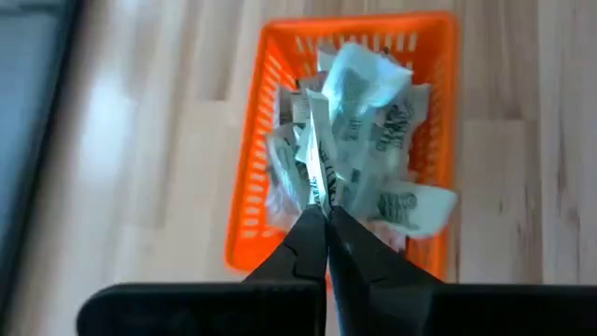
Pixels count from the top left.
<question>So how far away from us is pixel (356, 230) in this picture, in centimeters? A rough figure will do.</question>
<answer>8 cm</answer>
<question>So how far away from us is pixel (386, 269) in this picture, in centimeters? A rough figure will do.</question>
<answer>6 cm</answer>
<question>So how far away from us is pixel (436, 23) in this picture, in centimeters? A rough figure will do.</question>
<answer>17 cm</answer>
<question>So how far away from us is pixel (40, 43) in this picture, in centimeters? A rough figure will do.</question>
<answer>31 cm</answer>
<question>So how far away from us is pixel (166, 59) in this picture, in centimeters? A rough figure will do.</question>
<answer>29 cm</answer>
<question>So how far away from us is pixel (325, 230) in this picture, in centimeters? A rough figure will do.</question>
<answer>9 cm</answer>
